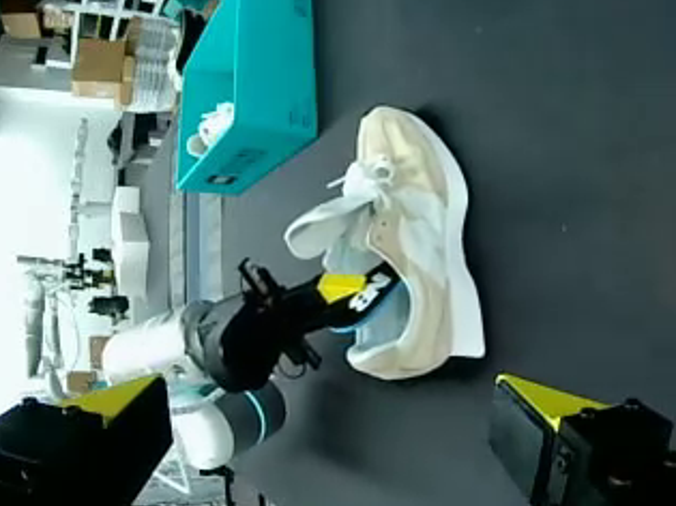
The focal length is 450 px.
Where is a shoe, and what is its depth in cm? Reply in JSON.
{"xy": [400, 211], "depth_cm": 40.3}
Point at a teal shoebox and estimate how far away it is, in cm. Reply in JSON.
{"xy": [252, 61], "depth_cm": 64.6}
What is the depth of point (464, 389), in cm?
41.1
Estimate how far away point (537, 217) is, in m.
0.359
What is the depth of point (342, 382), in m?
0.593
